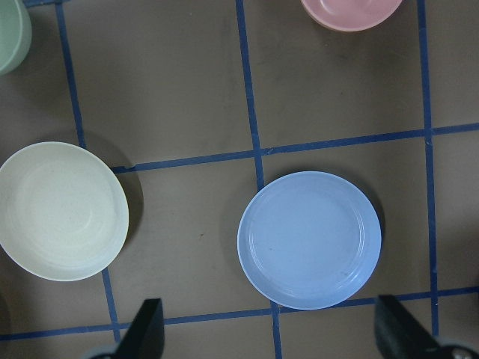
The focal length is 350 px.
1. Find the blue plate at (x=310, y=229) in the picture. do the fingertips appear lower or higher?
In the picture, the fingertips appear lower than the blue plate at (x=310, y=229).
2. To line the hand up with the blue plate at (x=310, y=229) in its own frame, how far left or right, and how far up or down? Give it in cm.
Shift 8.7 cm to the right and 4.6 cm down.
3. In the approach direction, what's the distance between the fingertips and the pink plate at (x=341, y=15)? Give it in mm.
315 mm along the approach axis.
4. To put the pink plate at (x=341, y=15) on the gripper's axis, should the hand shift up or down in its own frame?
Move up.
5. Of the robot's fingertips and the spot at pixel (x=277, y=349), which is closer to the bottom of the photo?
The spot at pixel (x=277, y=349) is nearer the bottom of the photo than the robot's fingertips.
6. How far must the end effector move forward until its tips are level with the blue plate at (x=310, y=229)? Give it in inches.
It's 13.3 in.
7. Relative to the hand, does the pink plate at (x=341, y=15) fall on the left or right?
Hmm, right.
